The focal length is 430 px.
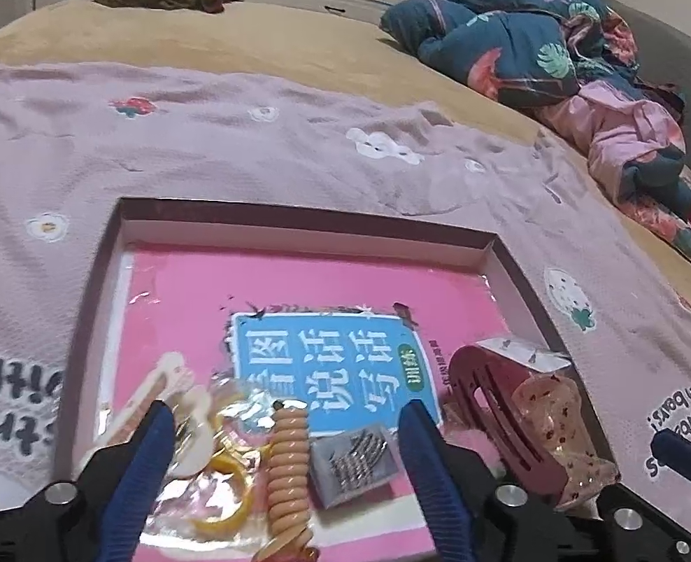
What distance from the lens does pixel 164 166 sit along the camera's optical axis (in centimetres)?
34.3

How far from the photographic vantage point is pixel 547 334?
11.76 inches

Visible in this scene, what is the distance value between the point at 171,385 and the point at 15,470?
0.095m

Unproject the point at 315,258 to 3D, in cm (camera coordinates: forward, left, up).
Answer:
(32.4, 2.3, 1.7)

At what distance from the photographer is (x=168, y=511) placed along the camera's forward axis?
16.0 centimetres

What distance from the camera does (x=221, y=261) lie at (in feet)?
0.958

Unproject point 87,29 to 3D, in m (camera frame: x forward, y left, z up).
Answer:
(0.716, 0.550, 0.583)

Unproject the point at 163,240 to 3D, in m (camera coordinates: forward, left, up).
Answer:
(0.283, 0.127, 0.030)

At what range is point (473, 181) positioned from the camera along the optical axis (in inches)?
19.97

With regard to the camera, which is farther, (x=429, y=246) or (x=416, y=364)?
(x=429, y=246)

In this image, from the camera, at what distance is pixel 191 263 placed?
28.2cm

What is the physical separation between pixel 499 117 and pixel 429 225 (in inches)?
27.31

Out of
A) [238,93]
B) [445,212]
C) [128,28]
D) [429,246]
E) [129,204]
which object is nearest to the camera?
[129,204]

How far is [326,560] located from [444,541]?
124 mm

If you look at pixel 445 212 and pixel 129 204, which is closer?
pixel 129 204

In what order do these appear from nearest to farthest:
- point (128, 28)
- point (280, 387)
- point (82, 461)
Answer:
point (82, 461)
point (280, 387)
point (128, 28)

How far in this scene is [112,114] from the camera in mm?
379

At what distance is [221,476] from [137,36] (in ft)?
2.910

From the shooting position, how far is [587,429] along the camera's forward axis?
0.248m

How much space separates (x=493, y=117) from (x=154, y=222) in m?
0.812

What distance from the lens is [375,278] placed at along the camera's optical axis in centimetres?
32.8

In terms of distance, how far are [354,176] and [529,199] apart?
0.786ft

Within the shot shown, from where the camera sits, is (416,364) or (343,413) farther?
(416,364)
